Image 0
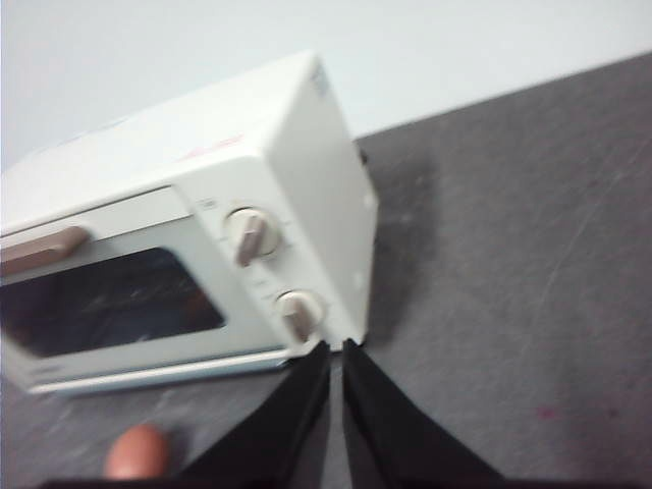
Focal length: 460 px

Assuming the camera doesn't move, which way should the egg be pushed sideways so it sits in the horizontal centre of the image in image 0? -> right
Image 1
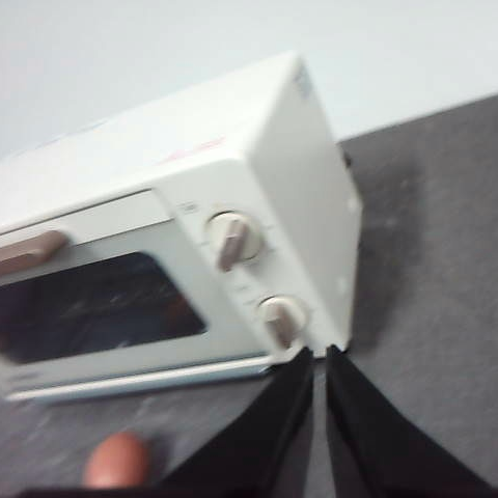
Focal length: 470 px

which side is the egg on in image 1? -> left
